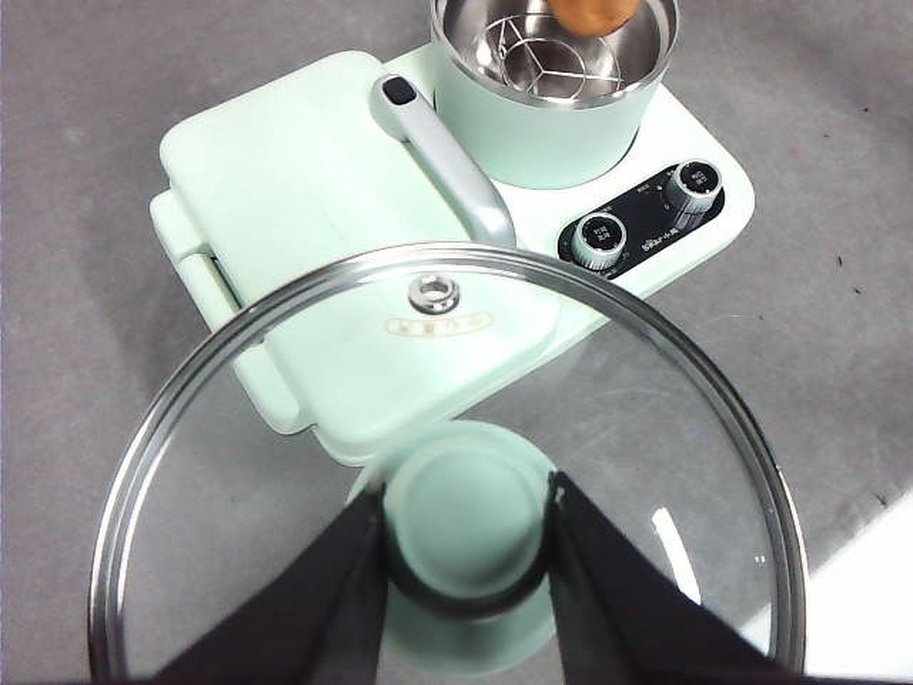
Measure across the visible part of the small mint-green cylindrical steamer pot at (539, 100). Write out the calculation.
Physical span ≈ 13.9 cm
Edges: (435, 94), (652, 94)
Apparent span = 652 - 435 = 217 px
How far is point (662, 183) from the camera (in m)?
0.46
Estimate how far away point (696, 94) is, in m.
0.57
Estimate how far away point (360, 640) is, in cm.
9.8
